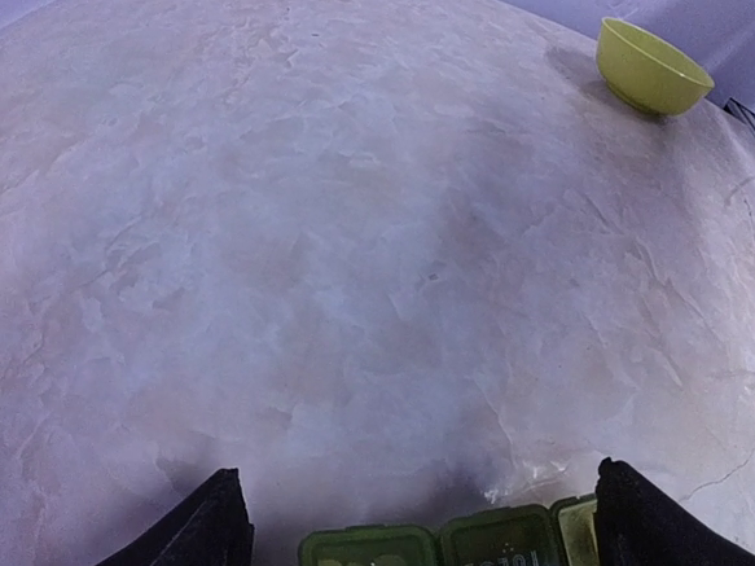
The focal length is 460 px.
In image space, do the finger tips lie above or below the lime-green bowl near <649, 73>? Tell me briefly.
The finger tips appear below the lime-green bowl near <649, 73> in the image.
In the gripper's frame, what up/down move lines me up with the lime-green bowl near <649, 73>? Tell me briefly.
Go 9.0 cm up.
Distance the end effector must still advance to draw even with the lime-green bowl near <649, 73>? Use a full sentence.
Along the tool axis, the lime-green bowl near <649, 73> sits beyond the tool tip by 26.9 cm.
